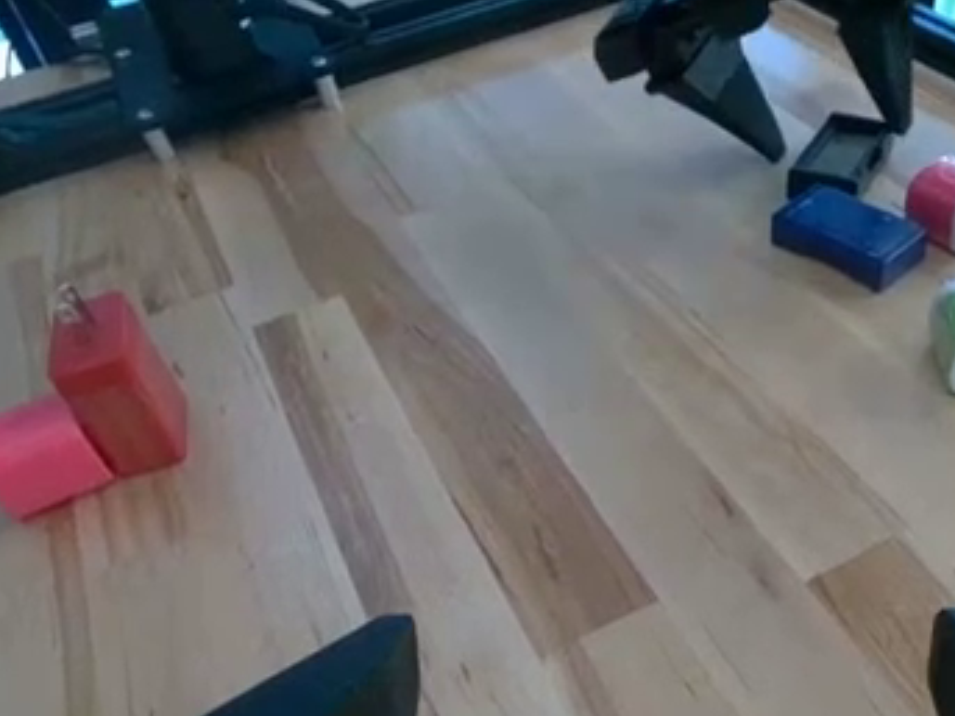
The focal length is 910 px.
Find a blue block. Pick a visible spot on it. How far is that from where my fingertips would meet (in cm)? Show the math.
Where the fingertips would meet: at (698, 641), depth ≈ 10.9 cm
Blue block: at (828, 227), depth ≈ 40.0 cm
Forward = object depth - fingertip depth = 40.0 - 10.9 = 29.1 cm
Right of the fingertips ≈ 8.6 cm
Down from the fingertips ≈ -13.4 cm
Total distance = √(forward² + right² + down²) = √(29.1² + 8.6² + (-13.4)²) = 33.2 cm
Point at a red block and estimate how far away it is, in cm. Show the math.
Position in the image: (109, 374)
Edge pixels: (62, 296), (166, 464)
Size in the image = √((166 - 62)² + (464 - 296)²) = 198 px
Actual size ≈ 7.3 cm
Depth = focal length × actual size / size in the image = 910 × 7.3 / 198 = 33.6 cm
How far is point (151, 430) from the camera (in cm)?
34.9
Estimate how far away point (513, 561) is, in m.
0.314
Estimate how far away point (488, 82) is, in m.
0.566
